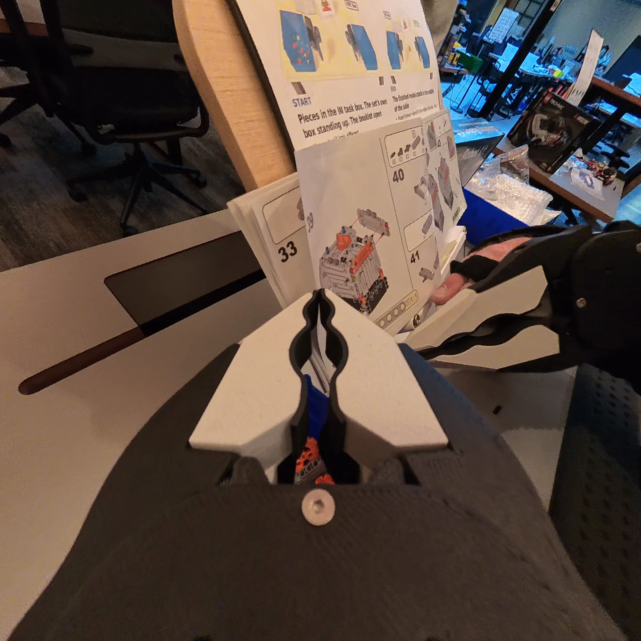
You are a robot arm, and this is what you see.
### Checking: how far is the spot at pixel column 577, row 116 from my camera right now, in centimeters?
The z-distance from the camera to the spot at pixel column 577, row 116 is 136.4 cm.

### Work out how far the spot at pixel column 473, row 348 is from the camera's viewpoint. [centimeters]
Measured from the camera, the spot at pixel column 473, row 348 is 18.0 cm away.

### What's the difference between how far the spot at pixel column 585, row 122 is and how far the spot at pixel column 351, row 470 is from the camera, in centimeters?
In this image, the spot at pixel column 585, row 122 is behind the spot at pixel column 351, row 470 by roughly 105.4 cm.

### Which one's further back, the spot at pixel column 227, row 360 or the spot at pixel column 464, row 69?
Between the spot at pixel column 227, row 360 and the spot at pixel column 464, row 69, the object deeper in the scene is the spot at pixel column 464, row 69.

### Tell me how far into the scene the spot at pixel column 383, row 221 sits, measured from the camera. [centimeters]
By my estimate, the spot at pixel column 383, row 221 is 18.3 cm from the camera.

